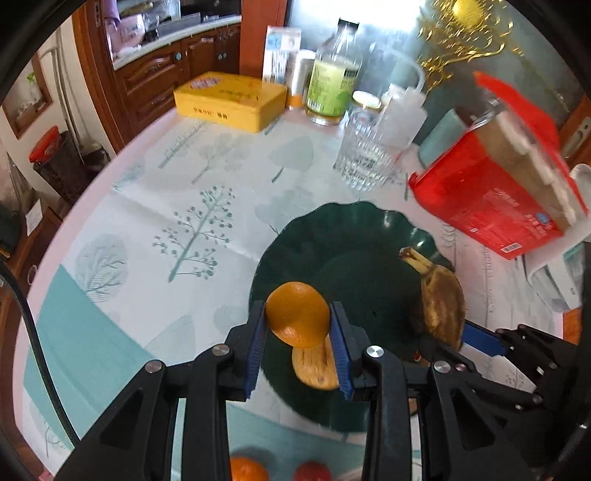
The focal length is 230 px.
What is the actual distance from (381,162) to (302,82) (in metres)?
0.207

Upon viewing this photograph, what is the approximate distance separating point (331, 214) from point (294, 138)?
16.1 centimetres

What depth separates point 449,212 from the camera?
27.5 centimetres

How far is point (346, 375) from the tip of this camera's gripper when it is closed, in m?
0.063

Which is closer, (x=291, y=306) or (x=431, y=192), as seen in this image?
(x=291, y=306)

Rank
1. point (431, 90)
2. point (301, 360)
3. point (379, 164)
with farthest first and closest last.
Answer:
point (431, 90) → point (379, 164) → point (301, 360)

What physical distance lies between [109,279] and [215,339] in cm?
14.5

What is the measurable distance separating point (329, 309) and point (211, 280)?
14.0 cm

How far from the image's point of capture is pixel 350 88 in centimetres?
28.6

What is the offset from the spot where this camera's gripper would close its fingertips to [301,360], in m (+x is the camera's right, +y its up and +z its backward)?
(0.006, -0.046, -0.023)

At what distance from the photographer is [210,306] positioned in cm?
20.3

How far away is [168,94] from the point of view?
921 millimetres

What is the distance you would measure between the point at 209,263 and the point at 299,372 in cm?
13.6

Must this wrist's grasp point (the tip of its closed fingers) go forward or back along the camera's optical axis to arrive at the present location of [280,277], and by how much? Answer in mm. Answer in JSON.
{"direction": "forward", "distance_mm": 79}

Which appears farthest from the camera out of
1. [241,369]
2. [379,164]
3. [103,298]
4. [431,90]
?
[431,90]

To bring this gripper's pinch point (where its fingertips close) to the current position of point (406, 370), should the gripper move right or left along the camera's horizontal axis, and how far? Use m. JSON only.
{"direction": "right", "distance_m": 0.042}

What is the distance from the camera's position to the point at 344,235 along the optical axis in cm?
24.4

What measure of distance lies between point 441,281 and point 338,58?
1.077ft

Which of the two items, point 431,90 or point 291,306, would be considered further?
point 431,90

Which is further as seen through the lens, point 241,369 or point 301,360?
point 301,360

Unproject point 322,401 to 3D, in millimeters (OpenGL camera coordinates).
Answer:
(24, -131, -166)

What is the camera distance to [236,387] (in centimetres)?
6.3

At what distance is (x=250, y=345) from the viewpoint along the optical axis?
0.081 m

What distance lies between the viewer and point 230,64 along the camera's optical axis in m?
1.228

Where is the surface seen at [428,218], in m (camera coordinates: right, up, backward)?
(0.200, 0.048, -0.295)

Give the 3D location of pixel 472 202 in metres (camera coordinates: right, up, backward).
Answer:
(0.240, 0.065, -0.232)

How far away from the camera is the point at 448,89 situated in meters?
0.277
